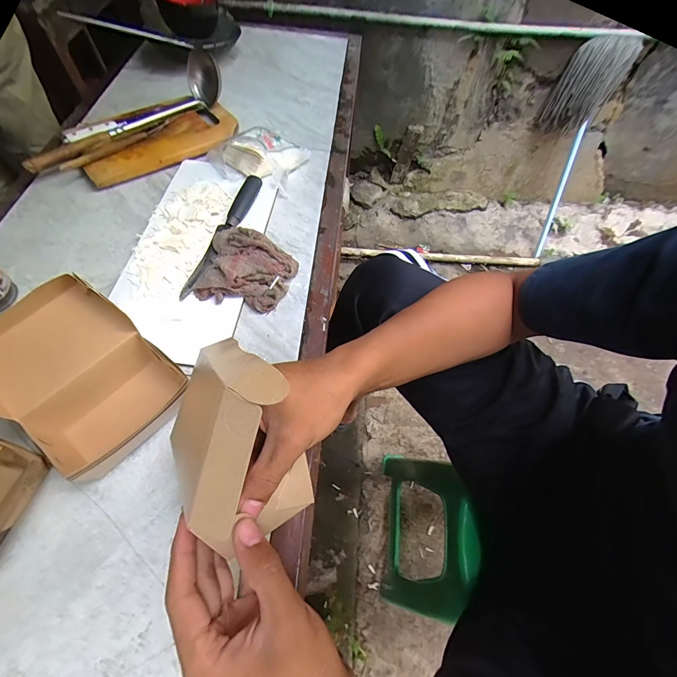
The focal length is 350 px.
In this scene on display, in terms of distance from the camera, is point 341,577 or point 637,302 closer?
point 637,302

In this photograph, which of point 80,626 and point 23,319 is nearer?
point 80,626

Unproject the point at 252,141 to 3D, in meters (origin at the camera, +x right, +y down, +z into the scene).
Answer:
(-0.143, -0.329, 0.582)

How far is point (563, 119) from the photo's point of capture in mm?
1125

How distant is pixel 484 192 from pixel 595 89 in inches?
19.11

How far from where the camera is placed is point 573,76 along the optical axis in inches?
37.80

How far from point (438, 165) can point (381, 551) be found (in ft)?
4.49

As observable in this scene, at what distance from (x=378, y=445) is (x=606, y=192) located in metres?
1.43

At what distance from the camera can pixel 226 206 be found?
572 mm

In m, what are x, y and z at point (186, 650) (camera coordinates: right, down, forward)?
(-0.087, 0.179, 0.200)

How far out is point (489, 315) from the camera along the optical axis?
35.1 cm

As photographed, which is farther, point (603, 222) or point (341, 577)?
point (603, 222)

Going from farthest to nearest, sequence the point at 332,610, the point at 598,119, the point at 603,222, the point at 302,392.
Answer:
the point at 603,222 → the point at 598,119 → the point at 332,610 → the point at 302,392

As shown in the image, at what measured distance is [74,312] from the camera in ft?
1.27

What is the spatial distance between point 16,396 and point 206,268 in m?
0.25

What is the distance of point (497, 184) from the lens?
144.4 cm

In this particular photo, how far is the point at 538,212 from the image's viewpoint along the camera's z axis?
4.864ft

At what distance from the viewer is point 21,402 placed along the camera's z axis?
0.36 meters

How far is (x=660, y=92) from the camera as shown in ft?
3.51

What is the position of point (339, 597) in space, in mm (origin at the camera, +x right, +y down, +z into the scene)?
(3, 606, 814)

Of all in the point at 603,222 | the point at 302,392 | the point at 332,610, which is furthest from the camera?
the point at 603,222

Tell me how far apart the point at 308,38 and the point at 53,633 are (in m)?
1.18

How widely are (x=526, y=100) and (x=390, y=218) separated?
582 millimetres
